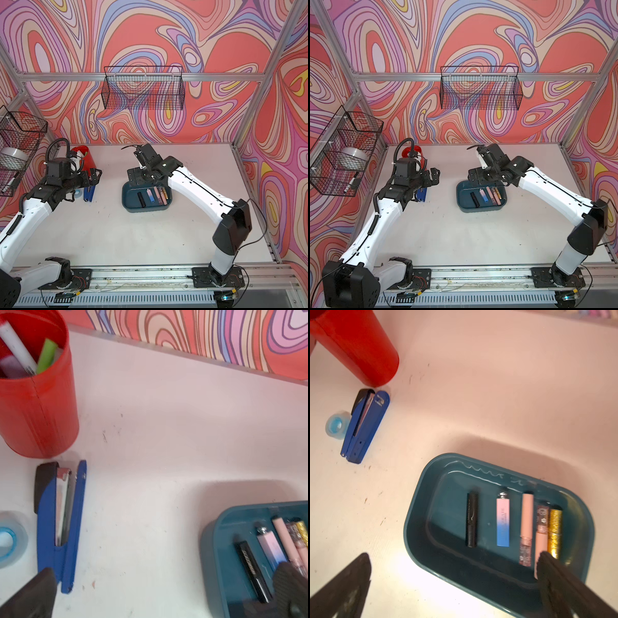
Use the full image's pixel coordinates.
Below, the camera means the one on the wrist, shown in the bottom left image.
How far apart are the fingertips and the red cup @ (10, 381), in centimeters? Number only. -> 18.1
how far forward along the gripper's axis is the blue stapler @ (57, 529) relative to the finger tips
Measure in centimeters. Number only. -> 13.1
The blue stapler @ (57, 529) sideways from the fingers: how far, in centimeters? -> left 12.0
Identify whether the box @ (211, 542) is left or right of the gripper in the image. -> right
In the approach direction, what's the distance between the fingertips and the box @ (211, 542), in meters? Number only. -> 0.137
